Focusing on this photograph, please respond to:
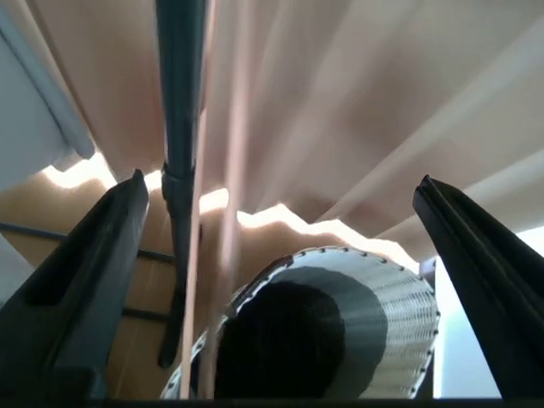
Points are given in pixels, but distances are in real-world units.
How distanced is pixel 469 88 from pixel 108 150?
0.720 metres

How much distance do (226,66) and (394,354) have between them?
65.1cm

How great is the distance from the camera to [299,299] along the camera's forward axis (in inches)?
38.17

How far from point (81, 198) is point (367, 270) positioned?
2.513ft

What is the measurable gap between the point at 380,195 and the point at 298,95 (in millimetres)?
404

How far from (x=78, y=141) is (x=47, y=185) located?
0.416 meters

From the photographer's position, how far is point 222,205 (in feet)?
3.479

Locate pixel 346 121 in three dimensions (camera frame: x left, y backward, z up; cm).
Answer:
(-13.9, -69.4, 15.4)

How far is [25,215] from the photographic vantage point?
936mm

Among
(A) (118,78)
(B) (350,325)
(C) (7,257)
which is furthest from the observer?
(B) (350,325)

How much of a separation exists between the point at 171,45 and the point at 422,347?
73.0 cm

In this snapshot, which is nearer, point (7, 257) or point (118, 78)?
point (7, 257)

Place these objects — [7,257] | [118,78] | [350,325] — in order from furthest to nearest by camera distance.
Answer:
[350,325] > [118,78] > [7,257]

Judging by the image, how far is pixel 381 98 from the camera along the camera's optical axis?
0.619 m

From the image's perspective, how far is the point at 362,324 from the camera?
0.864 metres

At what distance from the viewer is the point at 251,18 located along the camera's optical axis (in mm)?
498

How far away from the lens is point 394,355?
763mm

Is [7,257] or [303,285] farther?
[303,285]

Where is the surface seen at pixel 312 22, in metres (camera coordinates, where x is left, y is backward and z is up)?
(-0.054, -0.493, 0.244)

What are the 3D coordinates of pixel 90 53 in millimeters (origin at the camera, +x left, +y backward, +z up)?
(275, -541, 227)

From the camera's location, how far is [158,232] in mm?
1003

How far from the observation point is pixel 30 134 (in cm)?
49.8

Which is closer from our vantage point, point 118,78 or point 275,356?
point 118,78
